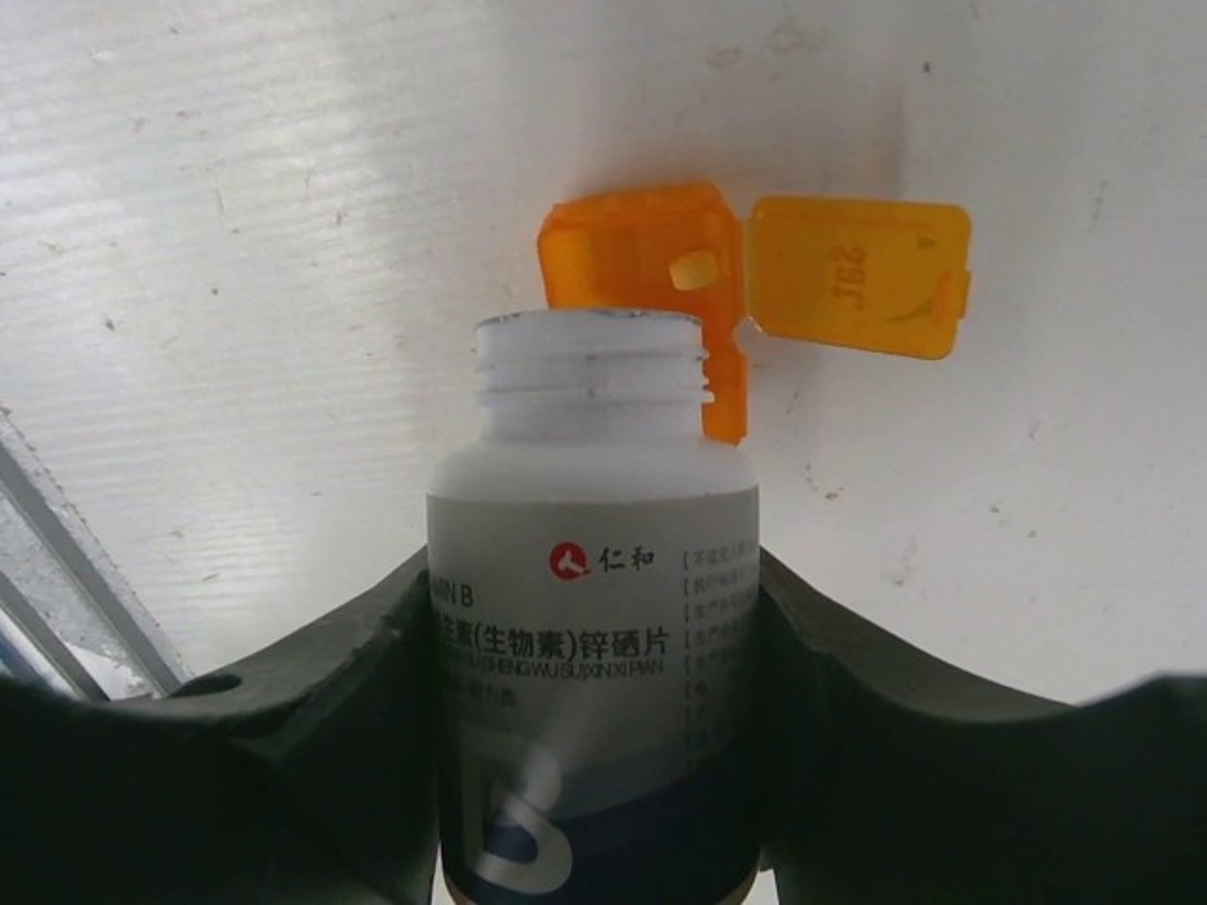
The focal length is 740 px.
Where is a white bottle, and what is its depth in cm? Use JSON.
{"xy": [593, 528], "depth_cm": 9.0}
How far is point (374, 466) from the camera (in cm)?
19.8
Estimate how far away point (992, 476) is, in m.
0.200
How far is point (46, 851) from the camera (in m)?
0.038
